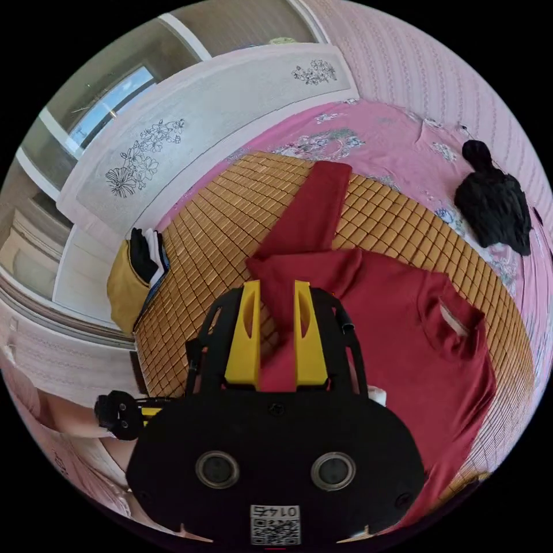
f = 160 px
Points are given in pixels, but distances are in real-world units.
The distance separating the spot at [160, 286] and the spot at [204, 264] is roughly 19.6 cm.
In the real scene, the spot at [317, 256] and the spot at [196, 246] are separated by 34.3 cm, point to point.
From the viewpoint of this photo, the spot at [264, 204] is 39.4 cm away.
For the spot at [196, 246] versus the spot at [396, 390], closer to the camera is the spot at [396, 390].
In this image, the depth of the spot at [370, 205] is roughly 28.6 cm.
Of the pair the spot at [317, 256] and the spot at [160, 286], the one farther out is the spot at [160, 286].
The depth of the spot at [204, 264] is 38.7 cm.
